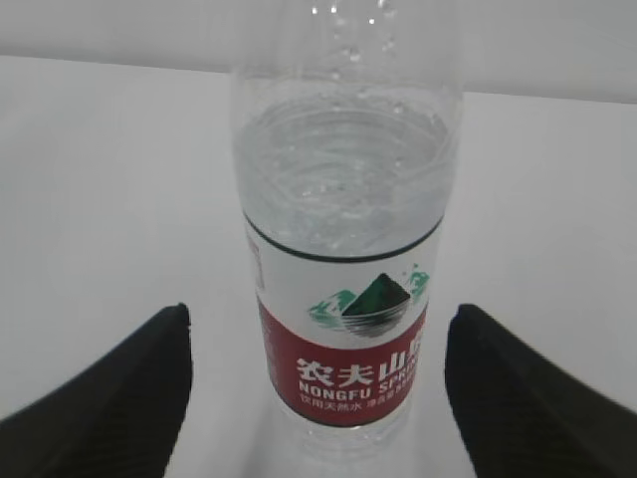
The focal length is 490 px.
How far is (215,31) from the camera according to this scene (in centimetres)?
48.8

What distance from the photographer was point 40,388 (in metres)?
0.238

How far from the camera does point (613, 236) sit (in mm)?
309

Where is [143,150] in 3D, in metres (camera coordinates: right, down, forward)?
(-0.143, -0.057, 0.397)

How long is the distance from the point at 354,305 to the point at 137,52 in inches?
18.71

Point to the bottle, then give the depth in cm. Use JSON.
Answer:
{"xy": [343, 249], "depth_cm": 12.9}

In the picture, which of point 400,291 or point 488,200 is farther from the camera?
point 488,200

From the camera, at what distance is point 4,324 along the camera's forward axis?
0.881ft

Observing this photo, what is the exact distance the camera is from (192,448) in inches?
8.46

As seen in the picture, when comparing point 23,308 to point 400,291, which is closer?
point 400,291

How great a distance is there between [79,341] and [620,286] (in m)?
0.298

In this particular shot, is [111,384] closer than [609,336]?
Yes

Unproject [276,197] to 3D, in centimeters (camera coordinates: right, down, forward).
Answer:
(-1.1, -0.6, 12.6)

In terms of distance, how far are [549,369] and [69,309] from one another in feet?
0.863

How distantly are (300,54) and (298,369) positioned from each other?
385mm

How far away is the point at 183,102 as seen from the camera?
18.03 inches

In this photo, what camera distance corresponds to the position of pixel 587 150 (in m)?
0.383

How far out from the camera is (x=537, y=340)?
0.830 ft
